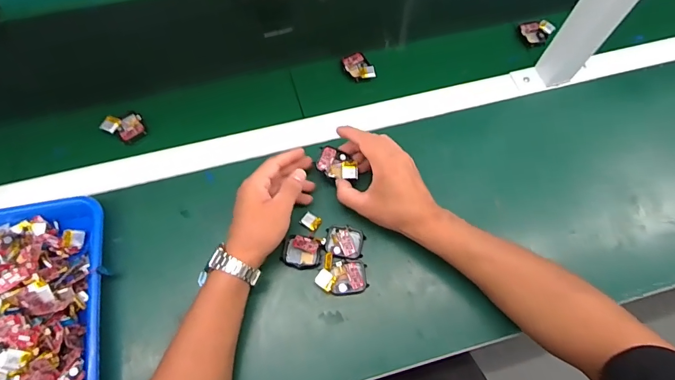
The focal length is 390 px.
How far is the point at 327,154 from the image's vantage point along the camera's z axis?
48.5cm

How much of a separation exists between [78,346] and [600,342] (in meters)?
0.52

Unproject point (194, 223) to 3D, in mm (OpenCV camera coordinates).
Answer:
(-179, 41, 493)

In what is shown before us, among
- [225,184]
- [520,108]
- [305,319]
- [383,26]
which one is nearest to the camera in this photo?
[305,319]

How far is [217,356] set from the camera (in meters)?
0.39

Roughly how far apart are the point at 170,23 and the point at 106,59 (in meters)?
0.21

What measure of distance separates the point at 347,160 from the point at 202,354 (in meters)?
0.27

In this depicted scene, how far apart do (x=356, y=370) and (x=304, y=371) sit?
0.06 m

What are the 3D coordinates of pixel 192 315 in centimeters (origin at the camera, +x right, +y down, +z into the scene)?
(-14.3, 12.4, 39.0)

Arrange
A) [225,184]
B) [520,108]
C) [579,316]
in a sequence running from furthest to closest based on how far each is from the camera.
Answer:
[520,108] > [225,184] > [579,316]

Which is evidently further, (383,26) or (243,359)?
(383,26)

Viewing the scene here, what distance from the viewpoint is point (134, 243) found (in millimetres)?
469

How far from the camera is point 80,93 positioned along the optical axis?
3.672ft

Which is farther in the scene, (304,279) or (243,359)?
(304,279)

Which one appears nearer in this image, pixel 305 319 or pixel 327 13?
pixel 305 319

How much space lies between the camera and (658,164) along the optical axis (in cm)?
55.6

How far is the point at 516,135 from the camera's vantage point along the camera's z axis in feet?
2.33

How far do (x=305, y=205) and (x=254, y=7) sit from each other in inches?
34.29

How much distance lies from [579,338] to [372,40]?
1.00m

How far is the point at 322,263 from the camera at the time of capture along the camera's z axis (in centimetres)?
46.4

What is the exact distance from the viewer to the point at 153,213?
1.576ft

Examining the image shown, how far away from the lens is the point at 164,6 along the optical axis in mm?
1111

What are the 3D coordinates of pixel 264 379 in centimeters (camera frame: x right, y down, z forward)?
(-7.6, 19.6, 40.7)
